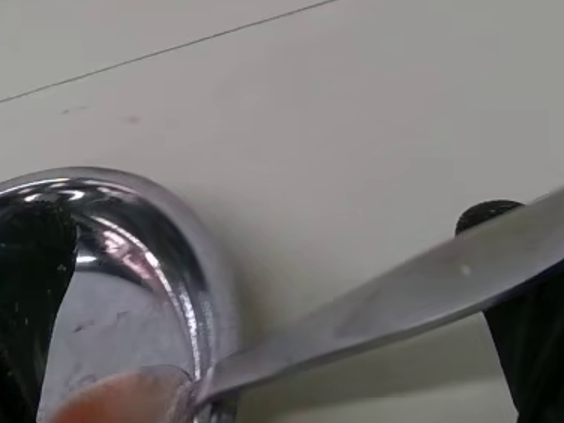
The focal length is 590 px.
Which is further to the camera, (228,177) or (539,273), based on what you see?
(228,177)

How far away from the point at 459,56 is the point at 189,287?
0.12 m

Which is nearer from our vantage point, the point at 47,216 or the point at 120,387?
the point at 47,216

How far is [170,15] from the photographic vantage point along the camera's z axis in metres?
0.27

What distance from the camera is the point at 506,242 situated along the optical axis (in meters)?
0.08

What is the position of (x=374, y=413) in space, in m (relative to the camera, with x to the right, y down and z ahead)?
(0.018, 0.040, 0.124)

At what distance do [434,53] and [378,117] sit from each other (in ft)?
0.11

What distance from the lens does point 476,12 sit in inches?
7.99

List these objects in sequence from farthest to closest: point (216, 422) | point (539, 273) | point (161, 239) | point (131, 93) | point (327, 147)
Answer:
point (131, 93) > point (327, 147) > point (161, 239) > point (216, 422) > point (539, 273)

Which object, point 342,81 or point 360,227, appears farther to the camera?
point 342,81

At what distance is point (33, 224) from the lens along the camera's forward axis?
8.9cm

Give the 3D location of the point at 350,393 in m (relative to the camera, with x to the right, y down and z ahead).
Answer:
(0.014, 0.038, 0.129)

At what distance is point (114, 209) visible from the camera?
0.532 feet

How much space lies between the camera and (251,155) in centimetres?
19.1

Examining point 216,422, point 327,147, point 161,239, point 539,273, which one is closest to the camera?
point 539,273

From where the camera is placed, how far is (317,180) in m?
0.17

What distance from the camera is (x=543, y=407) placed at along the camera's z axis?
0.08 m

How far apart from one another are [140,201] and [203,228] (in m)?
0.02

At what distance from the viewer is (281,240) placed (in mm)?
164

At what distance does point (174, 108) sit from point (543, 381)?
0.566 ft

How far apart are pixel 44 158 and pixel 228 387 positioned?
15.3 cm

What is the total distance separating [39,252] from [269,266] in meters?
0.08

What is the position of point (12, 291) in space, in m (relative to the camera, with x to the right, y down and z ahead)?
(-0.034, 0.010, 0.072)
